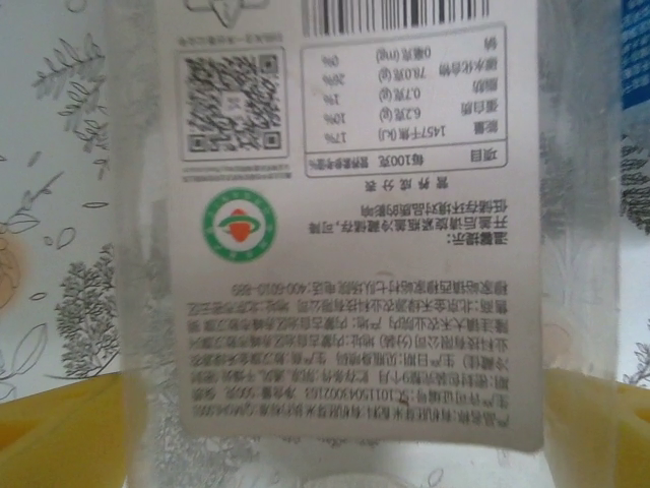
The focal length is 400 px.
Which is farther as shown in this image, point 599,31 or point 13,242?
point 13,242

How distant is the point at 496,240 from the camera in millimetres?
110

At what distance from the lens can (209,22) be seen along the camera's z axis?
119 mm

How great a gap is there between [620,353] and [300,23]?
130mm

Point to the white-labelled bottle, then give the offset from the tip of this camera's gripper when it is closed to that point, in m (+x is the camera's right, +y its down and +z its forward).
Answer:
(355, 234), offset (0.006, -0.037, 0.022)

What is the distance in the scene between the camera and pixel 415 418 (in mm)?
115

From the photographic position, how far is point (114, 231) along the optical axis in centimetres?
12.6

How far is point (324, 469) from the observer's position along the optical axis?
0.120 meters

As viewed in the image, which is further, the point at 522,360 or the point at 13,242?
the point at 13,242

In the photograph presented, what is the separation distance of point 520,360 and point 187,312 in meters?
0.100

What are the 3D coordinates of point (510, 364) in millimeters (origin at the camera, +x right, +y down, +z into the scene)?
(51, 34, 111)

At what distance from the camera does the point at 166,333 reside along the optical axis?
0.125 m

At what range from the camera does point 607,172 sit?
0.347 feet

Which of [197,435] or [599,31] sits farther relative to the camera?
[197,435]

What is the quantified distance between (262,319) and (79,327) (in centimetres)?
6.3

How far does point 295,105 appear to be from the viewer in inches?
4.59

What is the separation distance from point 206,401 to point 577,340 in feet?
0.364

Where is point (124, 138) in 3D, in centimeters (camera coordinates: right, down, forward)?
(-6.5, -3.4, 12.5)
